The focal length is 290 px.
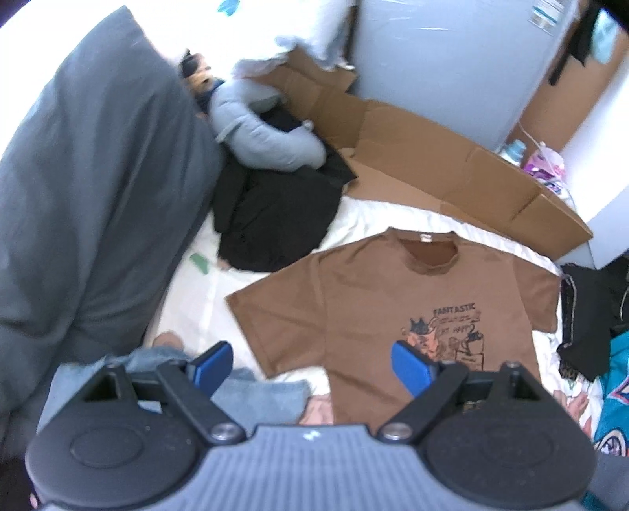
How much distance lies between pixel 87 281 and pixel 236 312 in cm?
27.8

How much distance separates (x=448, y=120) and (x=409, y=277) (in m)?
0.438

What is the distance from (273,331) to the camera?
52.7 centimetres

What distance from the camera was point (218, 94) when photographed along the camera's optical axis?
20.02 inches

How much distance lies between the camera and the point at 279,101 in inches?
25.84

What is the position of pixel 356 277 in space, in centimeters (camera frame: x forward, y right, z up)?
(59.6, 9.1, -1.4)

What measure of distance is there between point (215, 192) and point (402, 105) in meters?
0.512

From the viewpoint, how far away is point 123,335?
418 millimetres

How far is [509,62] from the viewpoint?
0.417 m

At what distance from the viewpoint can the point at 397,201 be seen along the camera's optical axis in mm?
749

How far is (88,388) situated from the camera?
6.8 cm

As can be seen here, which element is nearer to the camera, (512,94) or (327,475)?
(327,475)

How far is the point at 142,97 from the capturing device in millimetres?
323

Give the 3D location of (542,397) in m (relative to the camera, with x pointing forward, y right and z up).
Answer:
(0.062, 0.072, -0.040)

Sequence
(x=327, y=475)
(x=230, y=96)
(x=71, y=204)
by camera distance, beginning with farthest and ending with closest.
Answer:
(x=230, y=96), (x=71, y=204), (x=327, y=475)

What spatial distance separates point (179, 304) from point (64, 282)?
263 mm

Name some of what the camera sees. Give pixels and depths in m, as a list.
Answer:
- grey neck pillow (267, 145): 0.508 m
- crumpled blue-grey garment (256, 393): 0.434 m
- large dark grey pillow (91, 196): 0.302 m
- black garment (271, 219): 0.568 m
- brown T-shirt (393, 298): 0.583 m
- cream bedsheet (188, 298): 0.546 m

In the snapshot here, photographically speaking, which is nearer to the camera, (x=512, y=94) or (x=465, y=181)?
(x=512, y=94)
